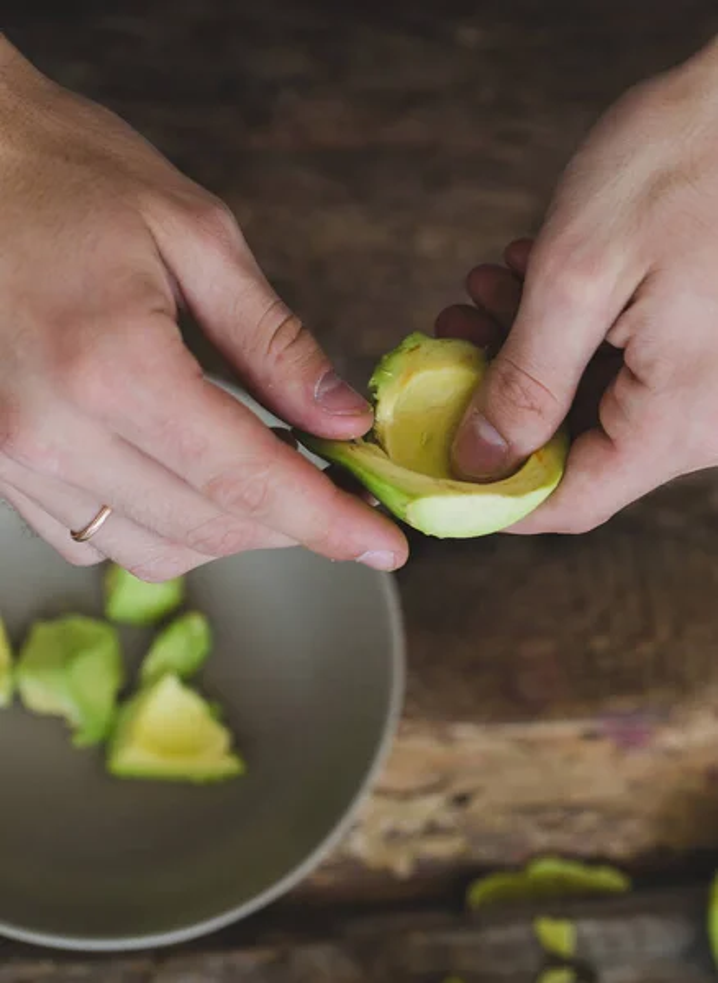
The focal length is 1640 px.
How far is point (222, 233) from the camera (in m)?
0.435
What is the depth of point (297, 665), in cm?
60.2
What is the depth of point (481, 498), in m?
0.442
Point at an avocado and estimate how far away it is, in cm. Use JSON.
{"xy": [428, 438], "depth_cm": 48.8}
